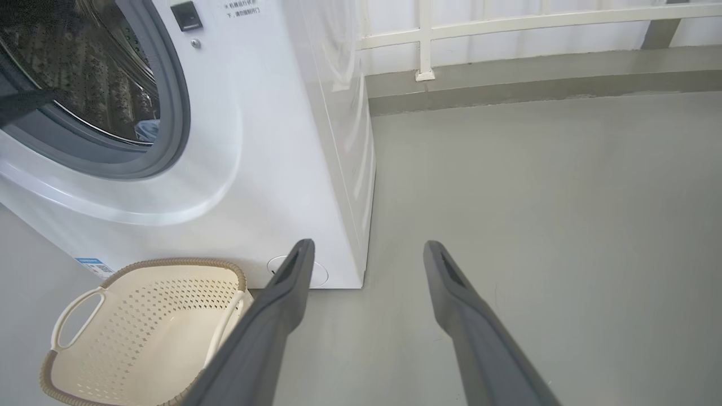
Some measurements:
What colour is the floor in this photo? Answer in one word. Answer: Grey
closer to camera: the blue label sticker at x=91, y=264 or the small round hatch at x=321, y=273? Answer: The small round hatch
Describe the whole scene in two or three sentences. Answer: A white front-loading washing machine stands at the left on a smooth, plain floor, with an empty-looking cream basket with perforated sides in front of it. A pale railing runs along a low ledge at the back, and much of the floor on the right is bare. Two dark gripper fingers reach in from the bottom of the view.
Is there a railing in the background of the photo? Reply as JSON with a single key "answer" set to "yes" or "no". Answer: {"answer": "yes"}
